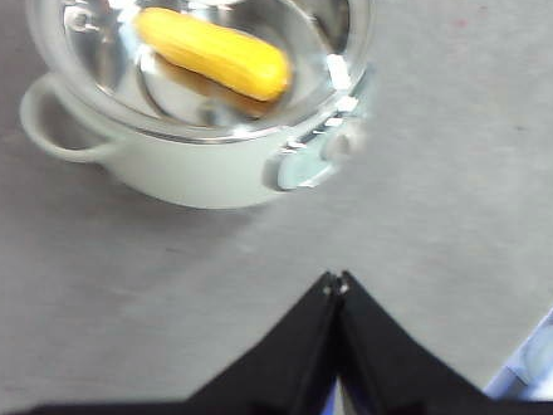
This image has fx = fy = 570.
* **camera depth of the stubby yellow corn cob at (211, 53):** 446 mm
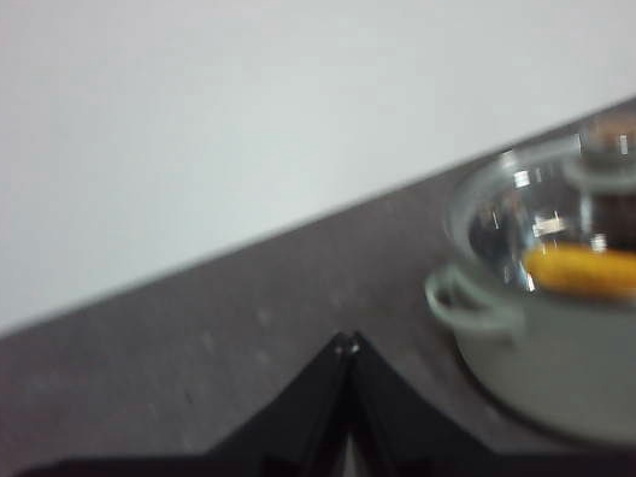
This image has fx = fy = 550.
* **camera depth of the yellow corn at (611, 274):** 387 mm
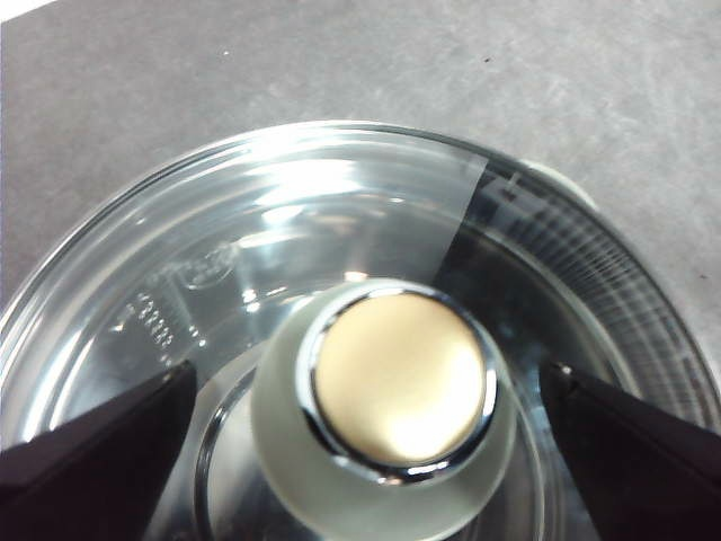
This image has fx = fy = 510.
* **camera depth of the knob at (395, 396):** 118 mm
